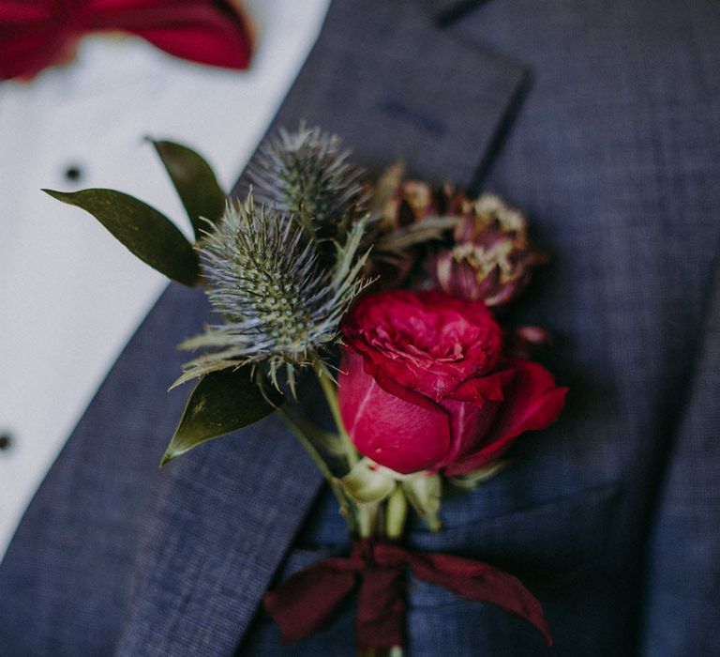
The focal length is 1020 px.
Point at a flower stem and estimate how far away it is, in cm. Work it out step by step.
Pixel: (322, 468)
Endpoints: (280, 407), (359, 530)
Size in pixels = sqrt((359 - 280)**2 + (530 - 407)**2) = 146 px
Actual size ~ 3.9 cm
Distance from the camera = focal length * actual size / size in pixels = 1020 * 3.9 / 146 = 27.2 cm
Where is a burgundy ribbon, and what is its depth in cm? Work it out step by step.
Pixel: (388, 591)
Endpoints: (264, 600), (523, 586)
Size in pixels = sqrt((523 - 264)**2 + (600 - 586)**2) = 259 px
Actual size ~ 7.3 cm
Distance from the camera = focal length * actual size / size in pixels = 1020 * 7.3 / 259 = 28.7 cm
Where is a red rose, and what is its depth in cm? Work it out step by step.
Pixel: (437, 383)
Endpoints: (343, 351), (547, 424)
Size in pixels = sqrt((547 - 343)**2 + (424 - 351)**2) = 217 px
Actual size ~ 5.2 cm
Distance from the camera = focal length * actual size / size in pixels = 1020 * 5.2 / 217 = 24.4 cm
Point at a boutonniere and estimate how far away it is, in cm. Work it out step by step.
Pixel: (363, 347)
Endpoints: (258, 156), (547, 640)
Size in pixels = sqrt((547 - 258)**2 + (640 - 156)**2) = 564 px
Actual size ~ 14.1 cm
Distance from the camera = focal length * actual size / size in pixels = 1020 * 14.1 / 564 = 25.5 cm
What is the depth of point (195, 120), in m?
0.381
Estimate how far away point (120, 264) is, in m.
0.363
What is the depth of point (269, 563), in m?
0.298
